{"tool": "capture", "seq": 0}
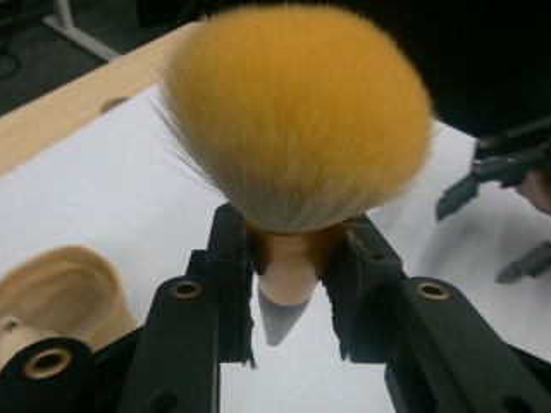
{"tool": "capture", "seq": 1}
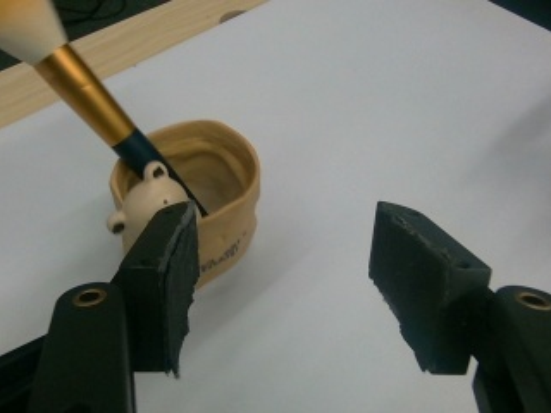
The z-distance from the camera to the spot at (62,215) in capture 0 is 324 millimetres.
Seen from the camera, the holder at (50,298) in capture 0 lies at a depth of 236 millimetres.
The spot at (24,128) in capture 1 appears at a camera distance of 288 millimetres.
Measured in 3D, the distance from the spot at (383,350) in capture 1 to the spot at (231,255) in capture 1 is 111 millimetres.
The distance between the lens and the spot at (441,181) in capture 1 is 311 millimetres.
